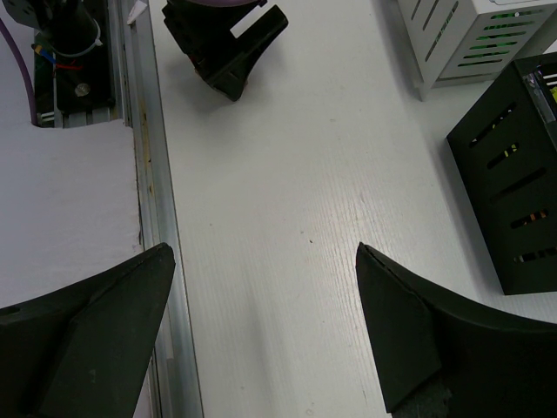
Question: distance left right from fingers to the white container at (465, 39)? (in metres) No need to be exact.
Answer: 0.18 right

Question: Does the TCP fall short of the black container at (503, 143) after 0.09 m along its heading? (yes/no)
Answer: yes

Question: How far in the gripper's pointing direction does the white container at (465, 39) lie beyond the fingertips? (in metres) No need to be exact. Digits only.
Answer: 0.26

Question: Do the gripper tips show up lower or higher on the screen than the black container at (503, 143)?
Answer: lower

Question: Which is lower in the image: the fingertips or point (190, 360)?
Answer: point (190, 360)

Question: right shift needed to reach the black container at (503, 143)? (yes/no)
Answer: yes

